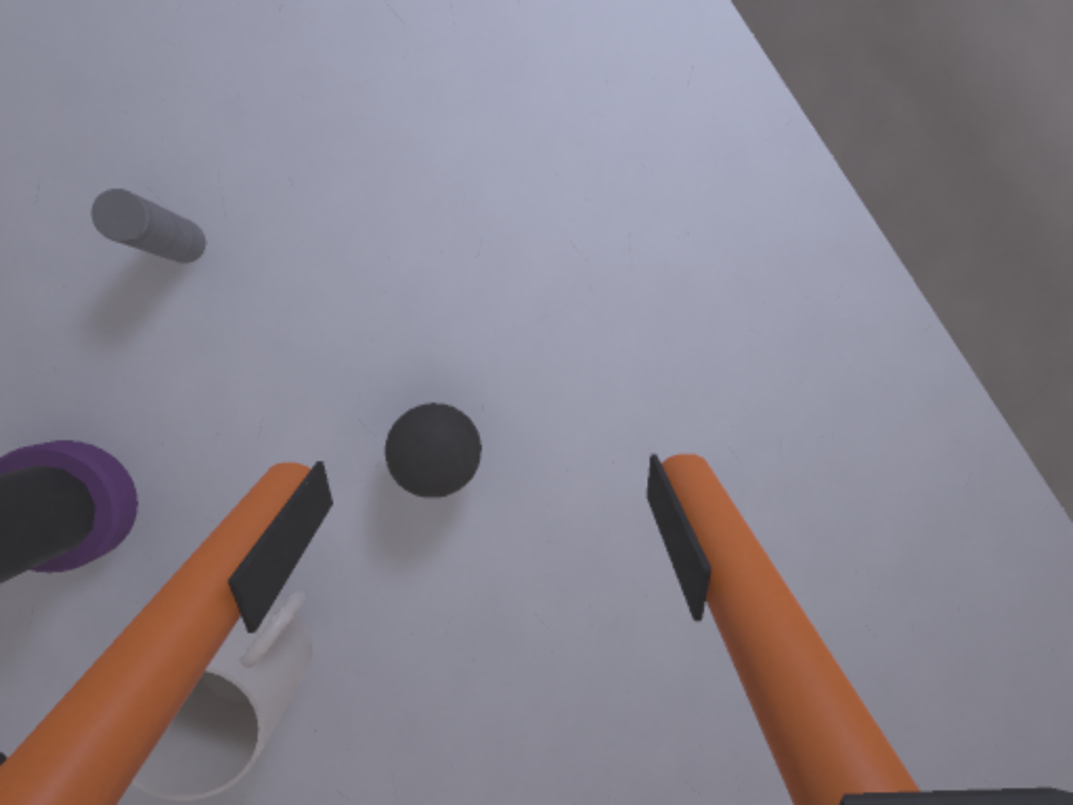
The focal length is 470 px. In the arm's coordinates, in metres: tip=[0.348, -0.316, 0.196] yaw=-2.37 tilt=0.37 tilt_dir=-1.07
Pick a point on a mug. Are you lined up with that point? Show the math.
Mug: pixel (225, 715)
Going straight down, the gripper lands at: (484, 397)
Error right in the image ≈ -0.196 m
Error up in the image ≈ -0.228 m
Image right, in the arm's axes = (cos(yaw), sin(yaw)) = (cos(-2.37), sin(-2.37)) = (-0.717, -0.697)
Image up, in the arm's axes = (-sin(yaw), cos(yaw)) = (0.697, -0.717)
Move = error right × image right + error up × image up = -0.196 × (-0.717, -0.697) + (-0.228) × (0.697, -0.717) = (-0.018, 0.300) m
Target = tip + move = (0.348, -0.316) + (-0.018, 0.300) = (0.330, -0.016) m
Distance to move = √((-0.018)² + 0.300²) = 0.301 m
Lined up (within 0.02 m)? 0.301 ≥ 0.02, so no
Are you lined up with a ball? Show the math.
Ball: pixel (432, 449)
Going straight down, the gripper lands at: (484, 397)
Error right in the image ≈ -0.034 m
Error up in the image ≈ -0.027 m
Image right, in the arm's axes = (cos(yaw), sin(yaw)) = (cos(-2.37), sin(-2.37)) = (-0.717, -0.697)
Image up, in the arm's axes = (-sin(yaw), cos(yaw)) = (0.697, -0.717)
Move = error right × image right + error up × image up = -0.034 × (-0.717, -0.697) + (-0.027) × (0.697, -0.717) = (0.006, 0.043) m
Target = tip + move = (0.348, -0.316) + (0.006, 0.043) = (0.354, -0.273) m
Distance to move = √(0.006² + 0.043²) = 0.043 m
Lined up (within 0.02 m)? 0.043 ≥ 0.02, so no
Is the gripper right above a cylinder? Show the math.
Cylinder: pixel (147, 227)
Going straight down, the gripper lands at: (484, 397)
Error right in the image ≈ -0.194 m
Error up in the image ≈ 0.110 m
Image right, in the arm's axes = (cos(yaw), sin(yaw)) = (cos(-2.37), sin(-2.37)) = (-0.717, -0.697)
Image up, in the arm's axes = (-sin(yaw), cos(yaw)) = (0.697, -0.717)
Move = error right × image right + error up × image up = -0.194 × (-0.717, -0.697) + 0.110 × (0.697, -0.717) = (0.216, 0.056) m
Target = tip + move = (0.348, -0.316) + (0.216, 0.056) = (0.564, -0.260) m
Distance to move = √(0.216² + 0.056²) = 0.223 m
Lined up (within 0.02 m)? 0.223 ≥ 0.02, so no
